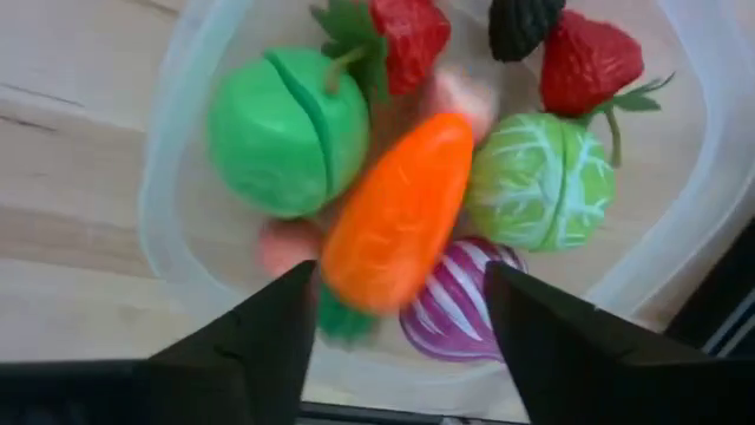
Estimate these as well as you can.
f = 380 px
Q1. Determine the physical width of the carrot seen at [395, 218]. [meters] Just the number.
A1. 0.033

Q2. What size is the carrot seen at [395, 218] along its longest edge? [meters] Just the number.
A2. 0.071

Q3. Depth check: which is nearer the camera, the carrot seen at [395, 218] or the tub seen at [177, 142]?
A3. carrot

